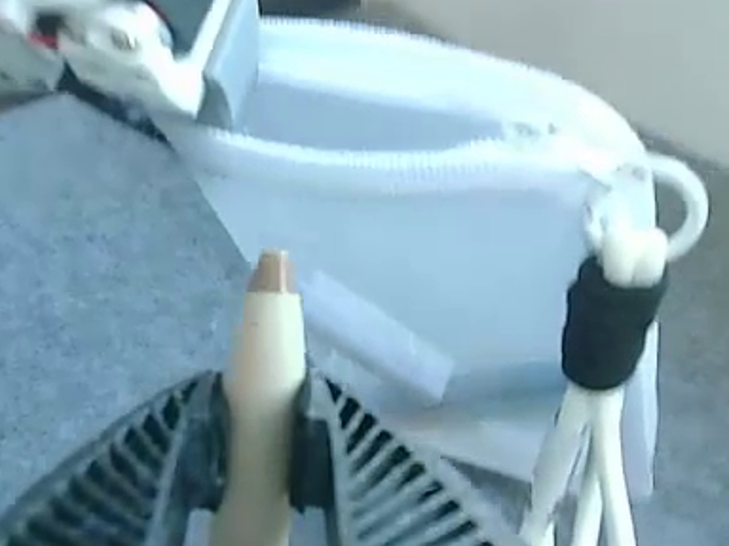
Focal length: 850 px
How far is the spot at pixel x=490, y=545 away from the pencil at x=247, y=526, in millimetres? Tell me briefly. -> roughly 47 millimeters
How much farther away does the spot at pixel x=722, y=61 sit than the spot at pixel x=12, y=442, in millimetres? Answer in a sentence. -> It's 169 millimeters farther away.
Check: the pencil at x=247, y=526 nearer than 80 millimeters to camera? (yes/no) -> No
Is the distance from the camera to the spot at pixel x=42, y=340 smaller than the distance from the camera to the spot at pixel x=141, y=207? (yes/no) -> Yes
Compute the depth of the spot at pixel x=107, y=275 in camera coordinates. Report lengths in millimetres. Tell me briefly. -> Estimated at 459 millimeters.
